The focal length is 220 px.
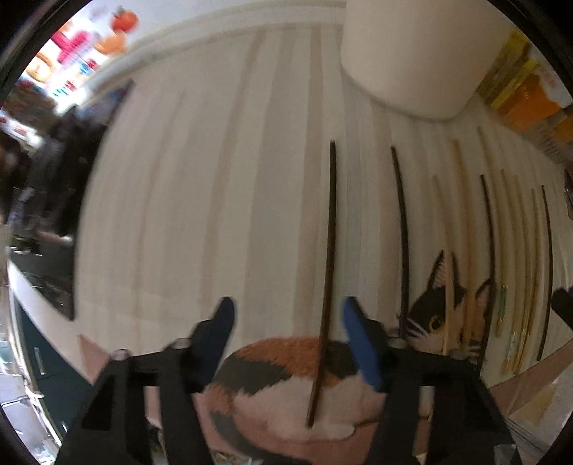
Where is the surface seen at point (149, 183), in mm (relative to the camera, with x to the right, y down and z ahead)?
(-124, -51, 167)

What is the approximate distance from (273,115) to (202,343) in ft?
0.55

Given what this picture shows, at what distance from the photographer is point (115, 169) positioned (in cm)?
17.4

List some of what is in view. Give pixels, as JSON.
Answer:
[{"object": "stove", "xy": [43, 186]}]

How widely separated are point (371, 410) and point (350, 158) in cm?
20.2

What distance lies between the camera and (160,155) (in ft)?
0.55

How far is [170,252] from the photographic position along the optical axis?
159mm

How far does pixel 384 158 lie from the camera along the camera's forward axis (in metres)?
0.15

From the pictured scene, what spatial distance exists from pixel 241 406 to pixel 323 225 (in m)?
0.16

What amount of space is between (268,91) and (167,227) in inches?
5.78

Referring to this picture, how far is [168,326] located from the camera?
0.15 meters

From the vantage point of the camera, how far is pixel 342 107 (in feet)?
0.52

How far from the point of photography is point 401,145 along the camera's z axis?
0.488 feet

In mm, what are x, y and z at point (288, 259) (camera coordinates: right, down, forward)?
(2, 13, 149)

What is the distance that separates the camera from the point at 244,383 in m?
0.14
